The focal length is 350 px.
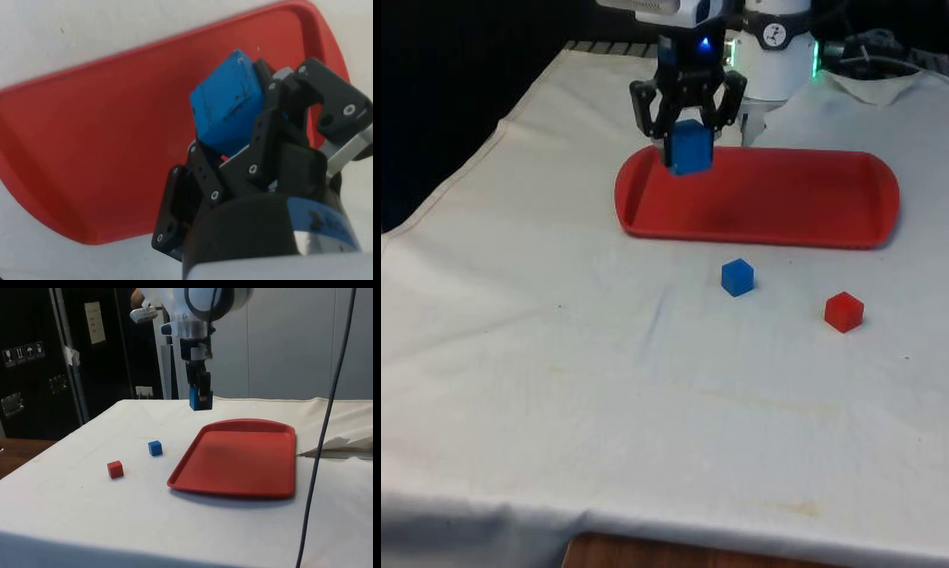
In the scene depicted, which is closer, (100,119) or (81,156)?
(100,119)

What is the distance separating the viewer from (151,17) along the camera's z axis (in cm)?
32.1

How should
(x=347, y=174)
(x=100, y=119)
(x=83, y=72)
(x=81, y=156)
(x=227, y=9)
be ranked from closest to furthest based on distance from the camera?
(x=227, y=9)
(x=83, y=72)
(x=100, y=119)
(x=81, y=156)
(x=347, y=174)

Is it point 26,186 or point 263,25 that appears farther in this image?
point 26,186

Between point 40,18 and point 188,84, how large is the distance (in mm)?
147

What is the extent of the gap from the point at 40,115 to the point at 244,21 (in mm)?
230

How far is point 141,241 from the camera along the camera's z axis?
1.721ft

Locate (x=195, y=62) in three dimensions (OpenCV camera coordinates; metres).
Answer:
(0.008, -0.082, 0.347)

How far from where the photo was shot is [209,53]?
343 mm

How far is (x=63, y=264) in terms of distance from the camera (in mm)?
553

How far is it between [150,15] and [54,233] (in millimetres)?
344

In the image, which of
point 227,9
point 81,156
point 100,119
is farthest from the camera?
point 81,156

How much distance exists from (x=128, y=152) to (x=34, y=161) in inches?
4.26

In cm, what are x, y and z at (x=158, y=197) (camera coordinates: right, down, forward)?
(-3.9, 6.7, 46.3)

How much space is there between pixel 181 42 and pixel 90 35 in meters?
0.084

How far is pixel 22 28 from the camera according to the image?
0.324 metres

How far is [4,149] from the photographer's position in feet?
1.259

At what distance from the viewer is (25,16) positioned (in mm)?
318

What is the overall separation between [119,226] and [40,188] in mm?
123

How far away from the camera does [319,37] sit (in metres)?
0.325

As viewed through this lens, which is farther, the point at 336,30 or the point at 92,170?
the point at 92,170

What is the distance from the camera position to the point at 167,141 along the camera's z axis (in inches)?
16.04

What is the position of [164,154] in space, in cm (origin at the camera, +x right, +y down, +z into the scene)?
(-2.7, 1.0, 41.9)
